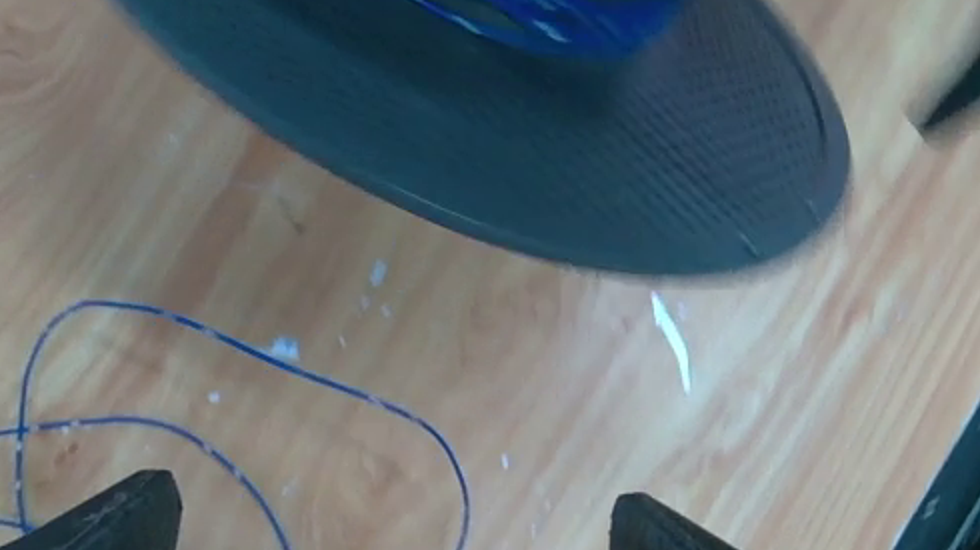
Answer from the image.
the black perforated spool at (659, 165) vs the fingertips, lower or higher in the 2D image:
higher
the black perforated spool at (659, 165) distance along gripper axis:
5 centimeters
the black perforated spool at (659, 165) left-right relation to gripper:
right
